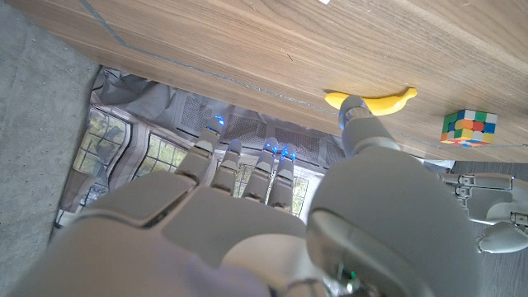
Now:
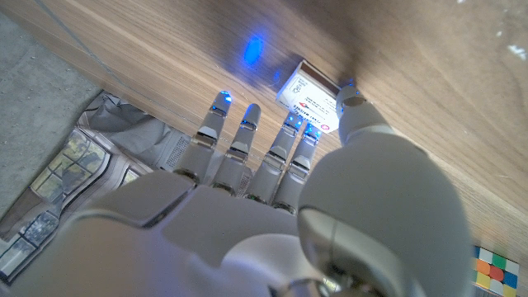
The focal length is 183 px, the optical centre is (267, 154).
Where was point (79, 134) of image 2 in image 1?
[96, 112]
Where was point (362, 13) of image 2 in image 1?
out of view
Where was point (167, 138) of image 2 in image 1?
[175, 100]
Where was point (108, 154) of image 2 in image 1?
[128, 124]
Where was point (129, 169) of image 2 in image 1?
[151, 133]
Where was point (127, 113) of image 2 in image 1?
[131, 84]
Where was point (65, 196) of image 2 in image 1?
[106, 167]
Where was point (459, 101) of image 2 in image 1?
out of view
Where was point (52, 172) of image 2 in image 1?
[86, 151]
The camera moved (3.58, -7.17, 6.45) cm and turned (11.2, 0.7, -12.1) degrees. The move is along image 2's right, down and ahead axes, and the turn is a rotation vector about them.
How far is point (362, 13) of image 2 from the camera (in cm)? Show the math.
Match in image 1: out of view, so can't triangulate
Depth ≈ 8.7 cm
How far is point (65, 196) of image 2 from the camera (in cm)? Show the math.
Match in image 1: (106, 167)
Lens distortion: small
With the camera's turn undone = (106, 167) rotated by (-11.2, -0.7, 12.1) degrees = (97, 168)
Parallax in x = 97 − 65 = 32 px
Pixels from centre = 97 − 267 = -170 px
Depth = (focal length × move right − pixels from centre × move ahead) ÷ parallax = (183 × 3.58 − (-170) × 6.45) ÷ 32 = (655.14 − (-1096.5)) ÷ 32 = 1751.64 ÷ 32 = 54.7 cm
